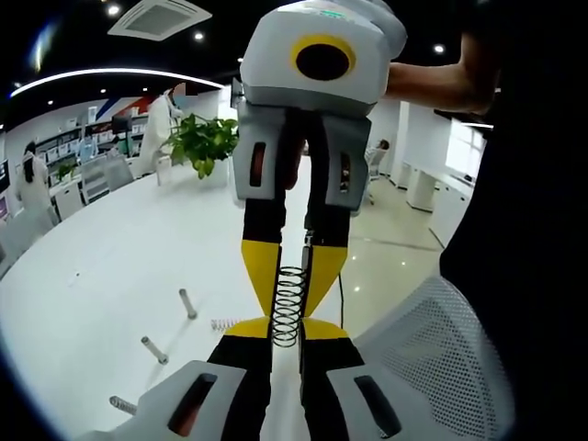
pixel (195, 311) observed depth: 26 cm
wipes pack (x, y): wipes pack not visible
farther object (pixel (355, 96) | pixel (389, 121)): pixel (389, 121)
